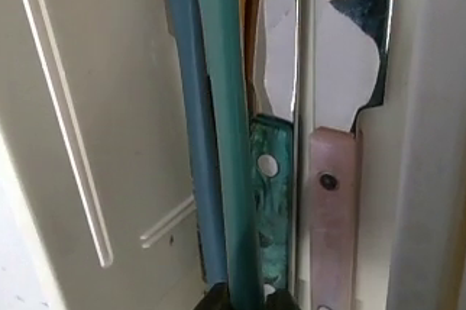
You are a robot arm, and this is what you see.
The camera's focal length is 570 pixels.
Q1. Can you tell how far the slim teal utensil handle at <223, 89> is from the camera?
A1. 119 mm.

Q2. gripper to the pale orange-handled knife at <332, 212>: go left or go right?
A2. Right.

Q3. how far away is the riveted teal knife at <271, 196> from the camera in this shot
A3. 152 mm.

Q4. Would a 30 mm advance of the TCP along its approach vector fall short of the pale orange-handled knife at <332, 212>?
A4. No.

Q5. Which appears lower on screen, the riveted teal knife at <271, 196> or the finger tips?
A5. The finger tips.

